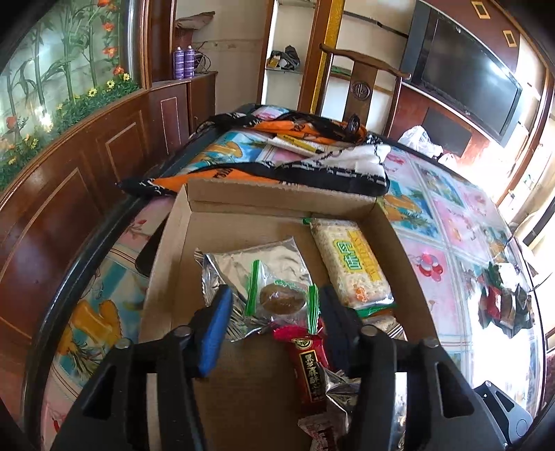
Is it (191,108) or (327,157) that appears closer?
(327,157)

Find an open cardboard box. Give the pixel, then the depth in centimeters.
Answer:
[278,194], 20.2 centimeters

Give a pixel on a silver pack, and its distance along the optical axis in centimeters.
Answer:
[250,260], 14.9 centimeters

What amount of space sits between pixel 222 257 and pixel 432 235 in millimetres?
287

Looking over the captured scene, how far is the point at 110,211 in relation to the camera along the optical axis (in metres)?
0.200

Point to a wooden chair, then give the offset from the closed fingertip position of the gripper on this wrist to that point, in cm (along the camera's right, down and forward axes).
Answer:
[361,90], offset (39.8, -70.4, 64.7)

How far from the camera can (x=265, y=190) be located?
0.198 meters

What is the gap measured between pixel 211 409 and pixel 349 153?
0.346 metres

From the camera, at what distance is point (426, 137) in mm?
1134

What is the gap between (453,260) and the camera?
0.738ft

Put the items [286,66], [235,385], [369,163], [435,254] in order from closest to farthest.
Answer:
[235,385], [435,254], [369,163], [286,66]

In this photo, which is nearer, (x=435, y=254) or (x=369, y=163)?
(x=435, y=254)

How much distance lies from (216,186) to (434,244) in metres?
0.289

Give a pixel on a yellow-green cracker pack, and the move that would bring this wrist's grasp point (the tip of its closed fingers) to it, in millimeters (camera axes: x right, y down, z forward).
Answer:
(350, 264), offset (62, -9, 38)

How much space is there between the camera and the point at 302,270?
0.511 feet

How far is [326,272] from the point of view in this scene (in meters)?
0.180

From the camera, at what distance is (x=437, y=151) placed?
41.57 inches

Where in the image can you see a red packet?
(309, 364)

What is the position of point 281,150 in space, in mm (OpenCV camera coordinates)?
(8, -140, 340)

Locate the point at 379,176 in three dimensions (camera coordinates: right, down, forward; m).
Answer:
(0.146, -0.081, 0.271)

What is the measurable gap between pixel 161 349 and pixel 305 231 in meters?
0.169

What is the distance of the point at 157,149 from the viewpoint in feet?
3.498
